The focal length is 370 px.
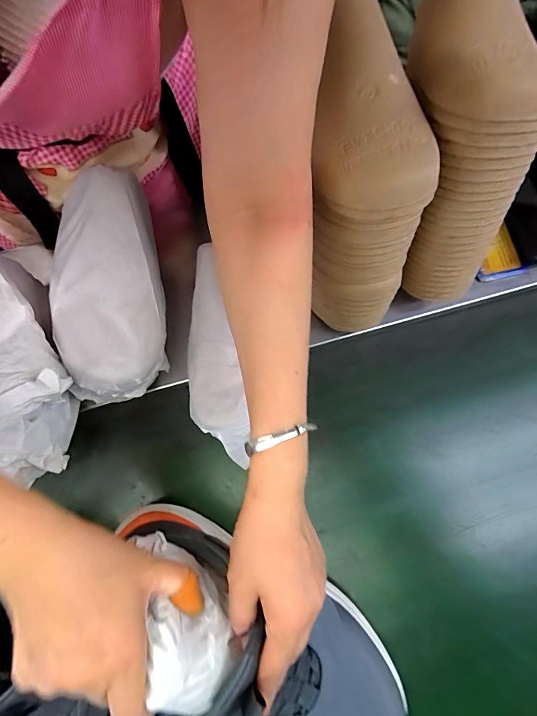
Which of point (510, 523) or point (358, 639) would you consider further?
point (510, 523)

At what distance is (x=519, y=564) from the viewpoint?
1.259 feet

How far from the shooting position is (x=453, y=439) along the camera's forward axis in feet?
1.433

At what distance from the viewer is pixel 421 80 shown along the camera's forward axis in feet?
0.954

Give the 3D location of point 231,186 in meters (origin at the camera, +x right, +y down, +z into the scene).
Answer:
(-0.026, -0.117, 0.252)

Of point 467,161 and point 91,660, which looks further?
point 467,161

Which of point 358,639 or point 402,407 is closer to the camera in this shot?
point 358,639

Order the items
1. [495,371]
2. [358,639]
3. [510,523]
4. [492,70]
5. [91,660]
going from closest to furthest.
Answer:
[91,660] < [492,70] < [358,639] < [510,523] < [495,371]

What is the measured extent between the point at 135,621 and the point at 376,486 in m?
0.360

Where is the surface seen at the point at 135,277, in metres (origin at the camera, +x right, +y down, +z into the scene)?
(-0.123, -0.074, 0.340)

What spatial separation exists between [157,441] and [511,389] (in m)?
0.440

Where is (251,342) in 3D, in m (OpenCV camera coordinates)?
(-0.013, -0.012, 0.271)

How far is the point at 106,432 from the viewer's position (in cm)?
43.0

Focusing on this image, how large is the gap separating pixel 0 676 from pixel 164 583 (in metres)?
0.184

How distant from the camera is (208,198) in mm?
279

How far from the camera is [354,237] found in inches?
11.90

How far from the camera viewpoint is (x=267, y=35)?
0.205m

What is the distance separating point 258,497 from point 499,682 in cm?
34.4

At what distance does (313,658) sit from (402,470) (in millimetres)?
240

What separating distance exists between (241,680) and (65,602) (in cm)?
12.5

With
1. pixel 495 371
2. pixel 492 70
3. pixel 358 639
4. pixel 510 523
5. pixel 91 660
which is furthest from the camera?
pixel 495 371

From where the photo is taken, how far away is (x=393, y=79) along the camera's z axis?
27.5 centimetres

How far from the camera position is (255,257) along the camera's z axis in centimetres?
26.0
